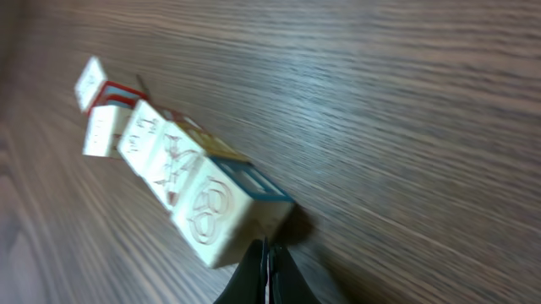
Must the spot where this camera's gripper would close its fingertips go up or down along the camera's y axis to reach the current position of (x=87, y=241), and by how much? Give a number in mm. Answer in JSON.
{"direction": "down", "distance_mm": 33}

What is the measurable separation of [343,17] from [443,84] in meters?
0.051

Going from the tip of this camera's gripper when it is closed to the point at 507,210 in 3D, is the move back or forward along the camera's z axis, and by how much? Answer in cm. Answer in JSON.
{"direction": "back", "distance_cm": 1.8}

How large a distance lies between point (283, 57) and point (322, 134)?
45mm

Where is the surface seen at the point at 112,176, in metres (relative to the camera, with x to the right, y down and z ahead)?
(-0.115, 0.019, 0.201)

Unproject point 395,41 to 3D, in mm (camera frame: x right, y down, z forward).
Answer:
(48, -41, 103)

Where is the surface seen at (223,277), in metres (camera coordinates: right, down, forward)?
(-0.021, 0.059, 0.128)

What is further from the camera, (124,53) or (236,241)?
(124,53)

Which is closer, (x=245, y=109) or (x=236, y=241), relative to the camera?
(x=236, y=241)

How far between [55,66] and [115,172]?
0.216m

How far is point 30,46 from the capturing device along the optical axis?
0.399 meters

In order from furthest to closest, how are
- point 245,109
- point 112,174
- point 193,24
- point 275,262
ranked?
point 112,174 → point 193,24 → point 245,109 → point 275,262

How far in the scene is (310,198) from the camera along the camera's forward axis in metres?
0.111

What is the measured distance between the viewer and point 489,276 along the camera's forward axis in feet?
0.250

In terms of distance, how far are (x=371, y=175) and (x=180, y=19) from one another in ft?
0.541

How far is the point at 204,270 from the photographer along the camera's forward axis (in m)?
0.135

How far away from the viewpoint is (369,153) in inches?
3.96

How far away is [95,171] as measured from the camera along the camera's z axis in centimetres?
21.8

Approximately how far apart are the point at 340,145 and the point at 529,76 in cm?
5.9

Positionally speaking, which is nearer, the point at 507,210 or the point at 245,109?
the point at 507,210

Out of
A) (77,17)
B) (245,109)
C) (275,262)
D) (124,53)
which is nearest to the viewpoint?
(275,262)

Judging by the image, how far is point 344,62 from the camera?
113mm

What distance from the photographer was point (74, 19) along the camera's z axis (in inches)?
12.17

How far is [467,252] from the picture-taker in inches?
3.14

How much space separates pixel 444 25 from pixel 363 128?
44 millimetres

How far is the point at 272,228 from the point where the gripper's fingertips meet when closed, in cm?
1.5

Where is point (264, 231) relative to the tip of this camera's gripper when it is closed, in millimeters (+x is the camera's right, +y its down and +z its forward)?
(-1, -4, 10)
